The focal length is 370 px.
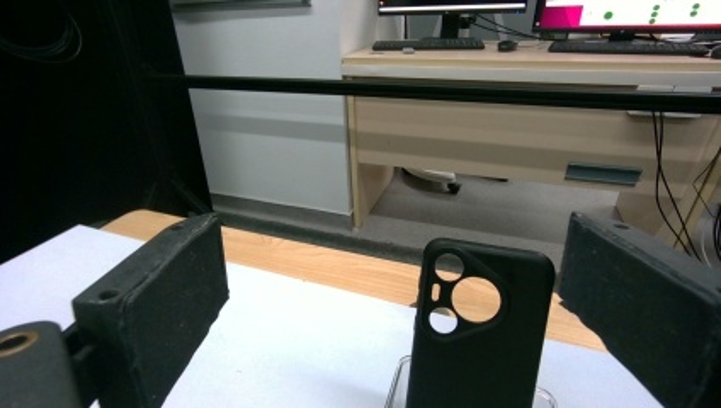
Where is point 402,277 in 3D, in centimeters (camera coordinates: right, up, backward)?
(5.4, -9.5, -47.2)

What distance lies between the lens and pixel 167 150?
148.6 centimetres

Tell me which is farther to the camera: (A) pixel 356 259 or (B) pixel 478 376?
(A) pixel 356 259

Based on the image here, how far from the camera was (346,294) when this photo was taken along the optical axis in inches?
16.55

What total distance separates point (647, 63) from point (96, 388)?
4.563ft

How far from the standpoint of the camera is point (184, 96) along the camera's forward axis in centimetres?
136.5

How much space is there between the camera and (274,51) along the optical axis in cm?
140.6

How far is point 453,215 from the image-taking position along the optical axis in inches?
69.80

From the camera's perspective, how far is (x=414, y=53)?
1365 millimetres

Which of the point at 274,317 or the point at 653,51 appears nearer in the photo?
the point at 274,317

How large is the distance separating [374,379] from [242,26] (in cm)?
145.1

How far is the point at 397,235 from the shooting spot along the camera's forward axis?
1.639 metres

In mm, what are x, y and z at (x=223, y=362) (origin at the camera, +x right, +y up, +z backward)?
(-128, -150, -345)

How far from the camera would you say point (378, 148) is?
149.3 cm

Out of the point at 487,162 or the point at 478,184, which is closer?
the point at 487,162

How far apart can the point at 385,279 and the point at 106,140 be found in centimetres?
143.8

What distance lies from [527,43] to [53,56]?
1696 millimetres

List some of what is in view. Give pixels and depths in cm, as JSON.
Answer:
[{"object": "wooden desk", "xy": [546, 138], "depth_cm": 123.5}, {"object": "phone case", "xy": [480, 340], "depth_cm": 22.5}]
